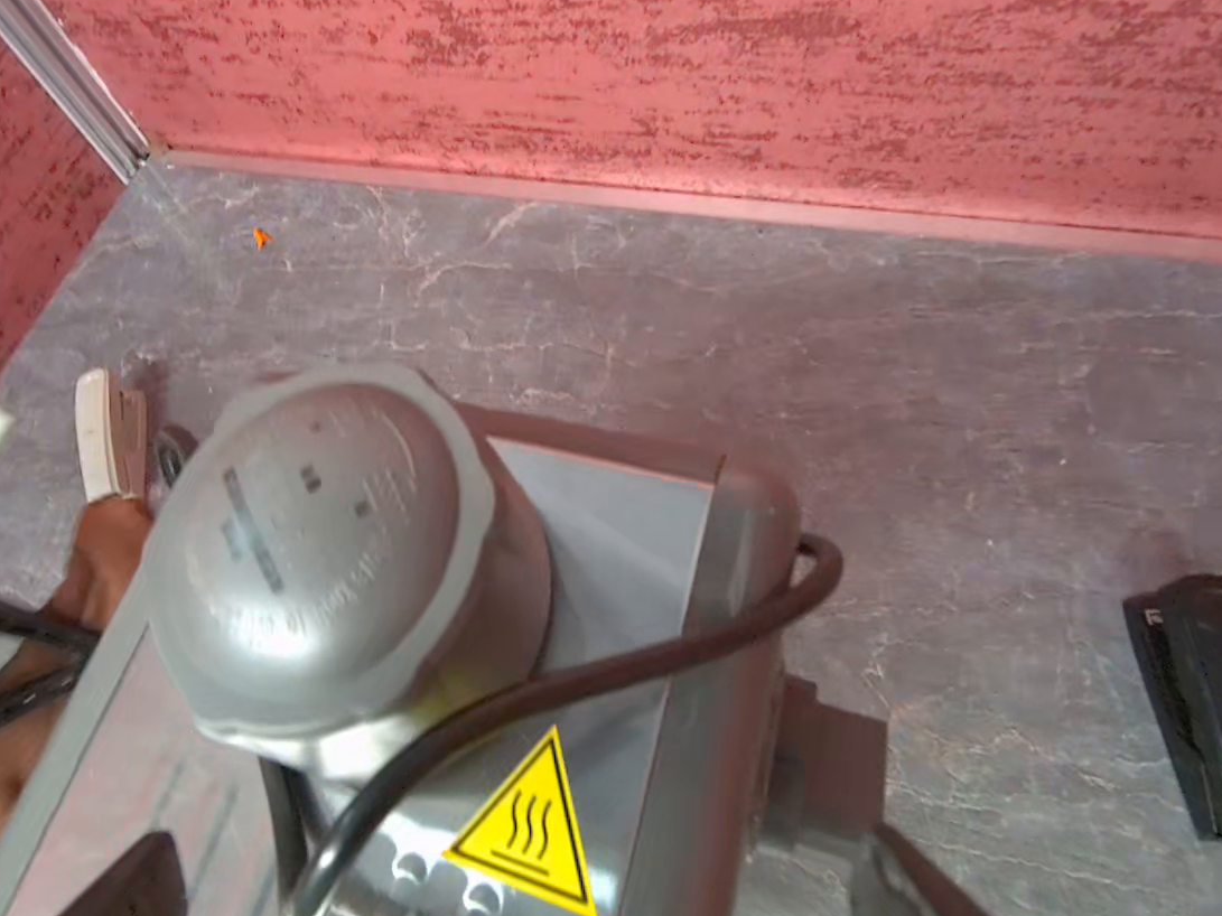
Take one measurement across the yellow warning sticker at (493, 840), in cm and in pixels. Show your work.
Real size ≈ 2.7 cm
Edge pixels: (447, 851), (577, 823)
Size in the image = √((577 − 447)² + (851 − 823)²) = 133 px
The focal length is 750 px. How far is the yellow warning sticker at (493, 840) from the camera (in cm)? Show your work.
Distance = focal length × real size / size in the image = 750 × 2.7 / 133 = 15.2 cm
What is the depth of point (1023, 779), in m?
0.36
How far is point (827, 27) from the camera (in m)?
0.45
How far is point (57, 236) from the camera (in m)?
0.78
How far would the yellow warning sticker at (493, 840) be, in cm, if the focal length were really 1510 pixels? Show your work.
Distance = focal length × real size / size in the image = 1510 × 2.7 / 133 = 30.7 cm
